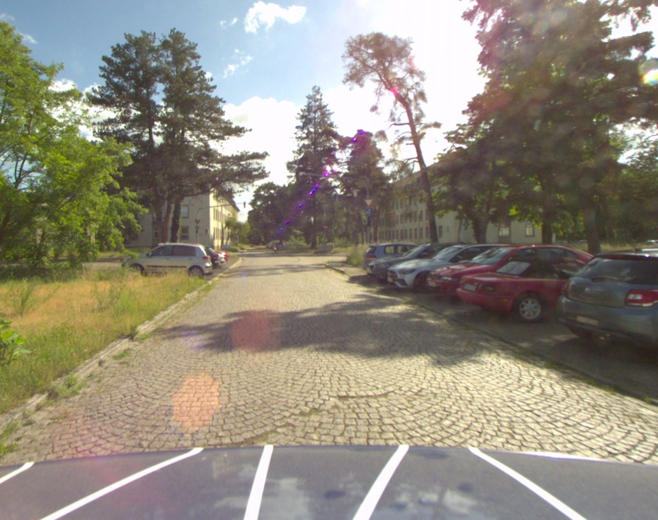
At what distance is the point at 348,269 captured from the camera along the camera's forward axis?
22.3 meters

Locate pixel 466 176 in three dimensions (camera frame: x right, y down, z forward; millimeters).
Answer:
(5750, -3654, 18448)

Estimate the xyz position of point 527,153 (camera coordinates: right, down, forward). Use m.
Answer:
(8.35, -4.64, 18.71)

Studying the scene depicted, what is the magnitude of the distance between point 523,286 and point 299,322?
4281mm

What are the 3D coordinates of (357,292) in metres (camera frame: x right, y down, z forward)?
(0.78, 1.04, 13.41)

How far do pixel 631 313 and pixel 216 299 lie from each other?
9.28 m

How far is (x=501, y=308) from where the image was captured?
8.01m

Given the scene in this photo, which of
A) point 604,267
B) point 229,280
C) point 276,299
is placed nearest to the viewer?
point 604,267

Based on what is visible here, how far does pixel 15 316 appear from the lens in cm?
753

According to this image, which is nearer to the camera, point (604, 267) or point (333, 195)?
point (604, 267)

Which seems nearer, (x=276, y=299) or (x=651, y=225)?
(x=276, y=299)

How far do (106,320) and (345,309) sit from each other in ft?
17.6

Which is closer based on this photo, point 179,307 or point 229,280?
point 179,307

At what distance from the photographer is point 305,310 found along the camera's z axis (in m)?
9.62

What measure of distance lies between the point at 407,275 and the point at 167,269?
946cm

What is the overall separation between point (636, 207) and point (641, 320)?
98527 millimetres

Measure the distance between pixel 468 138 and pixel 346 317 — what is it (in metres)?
37.4

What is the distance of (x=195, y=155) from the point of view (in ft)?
107

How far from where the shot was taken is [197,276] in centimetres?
1598

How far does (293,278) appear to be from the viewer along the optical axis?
17.4 meters

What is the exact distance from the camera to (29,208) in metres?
12.5

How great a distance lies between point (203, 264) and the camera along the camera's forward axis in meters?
16.0

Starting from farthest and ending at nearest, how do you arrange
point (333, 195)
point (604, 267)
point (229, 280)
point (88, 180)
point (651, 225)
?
point (651, 225), point (333, 195), point (229, 280), point (88, 180), point (604, 267)
